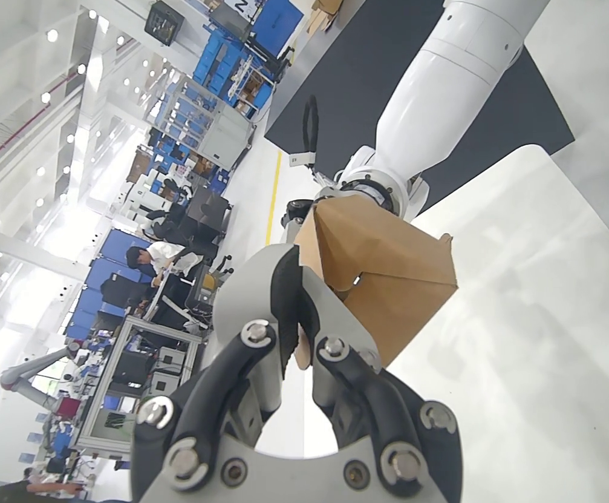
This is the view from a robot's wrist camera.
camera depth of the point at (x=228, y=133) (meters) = 5.674
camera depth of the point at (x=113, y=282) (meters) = 2.813
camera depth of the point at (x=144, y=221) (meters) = 4.139
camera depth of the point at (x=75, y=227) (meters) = 5.898
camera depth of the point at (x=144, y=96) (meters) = 6.224
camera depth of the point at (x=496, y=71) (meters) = 0.270
